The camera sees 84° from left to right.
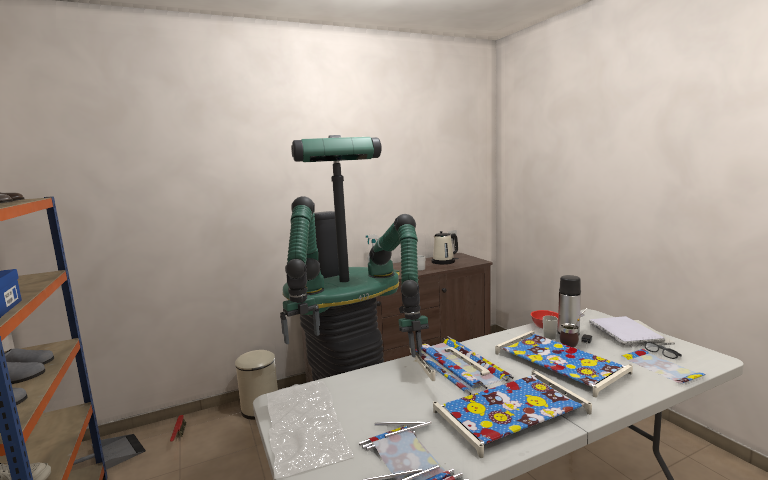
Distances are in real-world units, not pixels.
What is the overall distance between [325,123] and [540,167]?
1612 mm

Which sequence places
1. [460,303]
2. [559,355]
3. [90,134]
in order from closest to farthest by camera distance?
[559,355] < [90,134] < [460,303]

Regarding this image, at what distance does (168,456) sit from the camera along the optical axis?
240.4cm

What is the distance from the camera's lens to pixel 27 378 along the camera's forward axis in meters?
1.684

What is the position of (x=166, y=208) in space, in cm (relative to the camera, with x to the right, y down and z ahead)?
(-133.1, -19.3, 259.2)

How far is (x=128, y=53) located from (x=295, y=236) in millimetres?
1730

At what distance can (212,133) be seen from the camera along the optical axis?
8.659 ft

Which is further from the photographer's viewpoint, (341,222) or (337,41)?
(337,41)

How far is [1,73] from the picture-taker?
2180mm

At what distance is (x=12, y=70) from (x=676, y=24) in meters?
3.459

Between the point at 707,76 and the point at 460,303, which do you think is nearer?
the point at 707,76

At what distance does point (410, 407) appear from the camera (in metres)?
1.478

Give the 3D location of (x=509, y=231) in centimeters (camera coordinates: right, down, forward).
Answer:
(105.3, -7.1, 355.5)

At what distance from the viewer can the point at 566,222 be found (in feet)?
9.863

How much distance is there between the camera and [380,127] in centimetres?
310.9

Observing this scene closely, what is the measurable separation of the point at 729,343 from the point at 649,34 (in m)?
1.698

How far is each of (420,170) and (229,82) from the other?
1.480 metres

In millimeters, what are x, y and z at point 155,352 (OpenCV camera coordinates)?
(-1449, 713, 2685)

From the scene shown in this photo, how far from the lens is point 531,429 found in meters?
1.328

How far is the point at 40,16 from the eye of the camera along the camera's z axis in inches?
87.08

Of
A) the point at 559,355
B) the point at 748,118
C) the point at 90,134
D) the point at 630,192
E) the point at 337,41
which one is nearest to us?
the point at 559,355

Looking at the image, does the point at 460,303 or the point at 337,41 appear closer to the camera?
the point at 337,41

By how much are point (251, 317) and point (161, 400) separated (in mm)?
752
